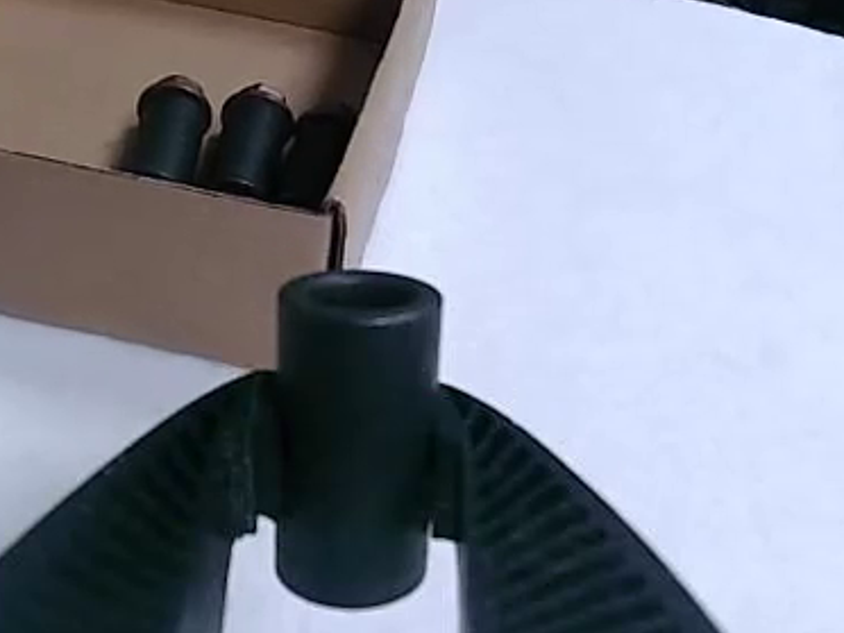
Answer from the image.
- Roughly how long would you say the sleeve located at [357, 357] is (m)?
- 0.042m
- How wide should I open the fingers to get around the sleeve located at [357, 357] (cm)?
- 2.0cm
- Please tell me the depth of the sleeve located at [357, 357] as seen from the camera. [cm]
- 11.9cm
